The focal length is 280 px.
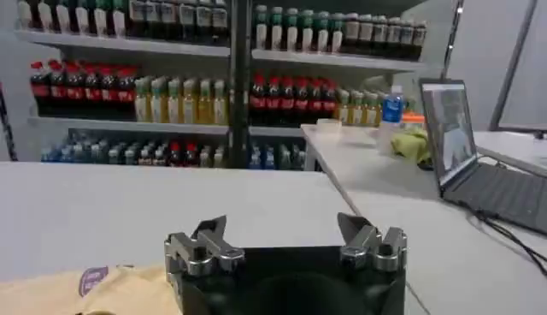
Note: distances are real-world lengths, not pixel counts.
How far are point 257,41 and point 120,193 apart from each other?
1034 millimetres

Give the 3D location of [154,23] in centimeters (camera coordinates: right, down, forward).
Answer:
(-54.9, -62.1, 125.4)

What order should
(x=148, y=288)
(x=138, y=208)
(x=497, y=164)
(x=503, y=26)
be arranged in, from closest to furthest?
(x=148, y=288) → (x=138, y=208) → (x=497, y=164) → (x=503, y=26)

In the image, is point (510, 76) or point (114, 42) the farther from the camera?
point (510, 76)

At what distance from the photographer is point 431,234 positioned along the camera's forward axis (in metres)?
0.459

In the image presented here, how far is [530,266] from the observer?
1.297 ft

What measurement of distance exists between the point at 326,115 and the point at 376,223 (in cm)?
103.8

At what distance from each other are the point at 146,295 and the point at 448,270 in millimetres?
374

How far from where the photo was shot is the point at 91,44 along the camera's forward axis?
3.982 ft

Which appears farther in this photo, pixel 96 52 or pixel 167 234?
pixel 96 52

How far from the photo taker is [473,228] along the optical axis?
1.590 feet

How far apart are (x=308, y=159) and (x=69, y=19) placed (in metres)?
1.193

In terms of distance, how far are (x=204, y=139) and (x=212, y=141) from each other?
45mm

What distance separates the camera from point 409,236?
1.460ft

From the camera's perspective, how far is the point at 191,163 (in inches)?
55.49

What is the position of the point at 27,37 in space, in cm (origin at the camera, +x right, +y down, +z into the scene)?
(-104.9, -52.7, 118.1)

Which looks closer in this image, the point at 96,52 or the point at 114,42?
the point at 114,42

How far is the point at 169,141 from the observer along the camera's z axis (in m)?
1.544

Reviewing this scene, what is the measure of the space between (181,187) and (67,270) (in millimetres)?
249

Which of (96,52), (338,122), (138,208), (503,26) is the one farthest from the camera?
(503,26)

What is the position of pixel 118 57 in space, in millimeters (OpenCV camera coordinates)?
(-851, -561, 1503)

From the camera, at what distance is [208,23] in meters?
1.281

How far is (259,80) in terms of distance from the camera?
4.461 ft
